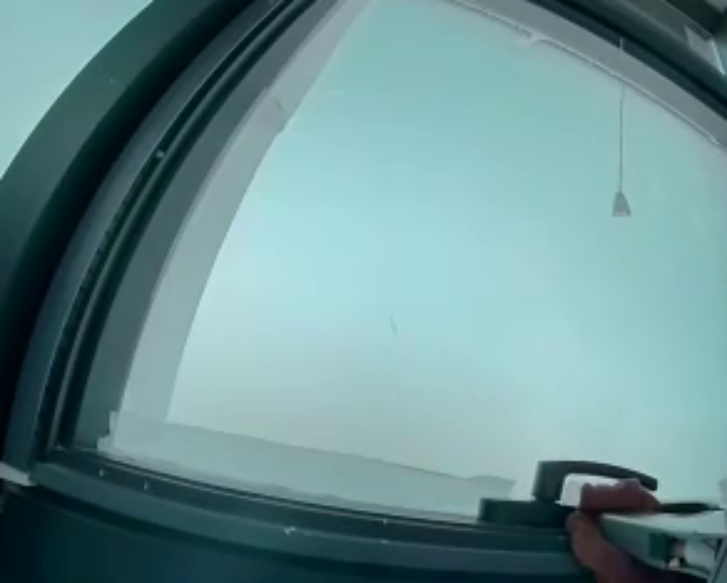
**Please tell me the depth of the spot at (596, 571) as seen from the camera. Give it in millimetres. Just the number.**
185

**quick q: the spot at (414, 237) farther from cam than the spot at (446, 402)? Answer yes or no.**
yes

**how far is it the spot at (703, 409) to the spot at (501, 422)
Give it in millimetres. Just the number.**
283

